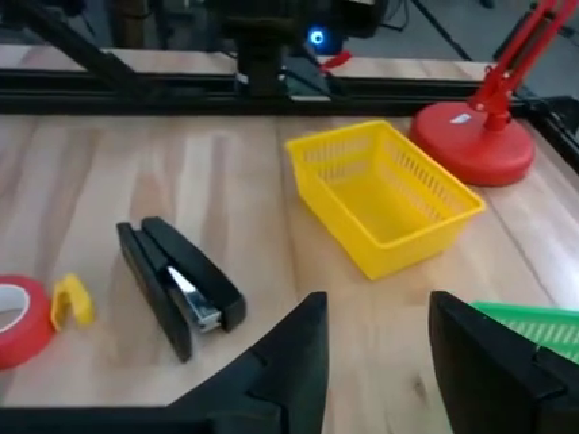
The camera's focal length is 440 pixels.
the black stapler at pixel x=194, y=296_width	5.0cm
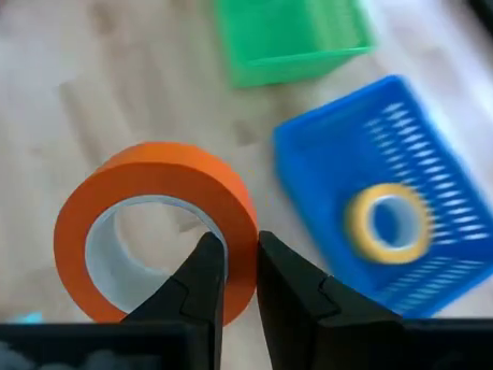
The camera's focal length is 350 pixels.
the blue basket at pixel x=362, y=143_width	11.4cm
